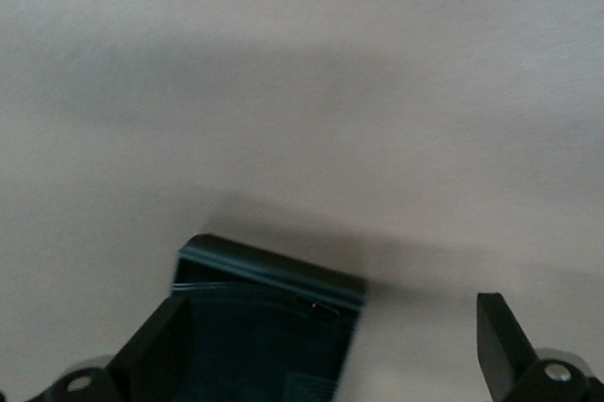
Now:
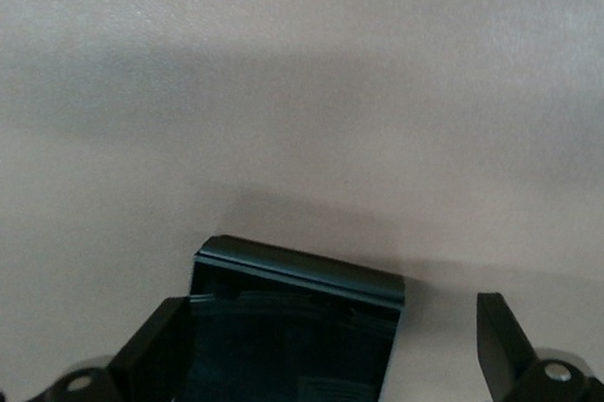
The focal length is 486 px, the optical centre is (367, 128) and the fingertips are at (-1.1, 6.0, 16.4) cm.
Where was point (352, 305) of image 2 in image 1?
[317, 303]
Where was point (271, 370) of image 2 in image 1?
[241, 358]
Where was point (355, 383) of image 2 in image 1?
[316, 378]
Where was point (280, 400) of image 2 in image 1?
[251, 384]
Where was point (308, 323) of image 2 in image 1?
[276, 318]
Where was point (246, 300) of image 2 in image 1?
[222, 290]
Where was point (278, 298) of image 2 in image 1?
[251, 290]
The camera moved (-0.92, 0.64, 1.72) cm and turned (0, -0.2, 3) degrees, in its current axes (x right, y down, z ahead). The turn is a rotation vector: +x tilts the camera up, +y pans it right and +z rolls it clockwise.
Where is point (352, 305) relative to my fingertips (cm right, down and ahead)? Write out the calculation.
Match in image 1: (317, 303)
Lens distortion: small
Without the rotation = (317, 303) rotated by (0, 0.2, -3) degrees = (328, 305)
Shift in x = 328 - 352 = -24 px
Pixels from centre = 328 - 367 = -39 px
Depth = (focal length * move right - pixels from centre * move ahead) / shift = (486 * (-0.92) - (-39) * 1.72) / (-24) = (-447.12 - (-67.08)) / (-24) = -380.04 / (-24) = 15.8 cm
Right of the camera = (x - centre x) * depth / focal length = (352 - 367) * 15.8 / 486 = -0.5 cm
Down from the camera = (y - centre y) * depth / focal length = (305 - 128) * 15.8 / 486 = 5.8 cm
Offset = (right, down, depth) - fingertips = (-0.5, 5.8, 15.8) - (-1.1, 6.0, 16.4) = (0.6, -0.2, -0.6) cm
Would closing now pinch that exact spot? yes
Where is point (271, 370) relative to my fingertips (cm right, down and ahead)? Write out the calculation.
Match in image 1: (241, 358)
Lens distortion: small
Without the rotation = (241, 358) rotated by (0, 0.2, -3) degrees = (255, 364)
Shift in x = 255 - 271 = -16 px
Pixels from centre = 255 - 367 = -112 px
Depth = (focal length * move right - pixels from centre * move ahead) / shift = (486 * (-0.92) - (-112) * 1.72) / (-16) = (-447.12 - (-192.64)) / (-16) = -254.48 / (-16) = 15.9 cm
Right of the camera = (x - centre x) * depth / focal length = (271 - 367) * 15.9 / 486 = -3.1 cm
Down from the camera = (y - centre y) * depth / focal length = (370 - 128) * 15.9 / 486 = 7.9 cm
Offset = (right, down, depth) - fingertips = (-3.1, 7.9, 15.9) - (-1.1, 6.0, 16.4) = (-2.0, 1.9, -0.5) cm
Would closing now pinch that exact spot? no
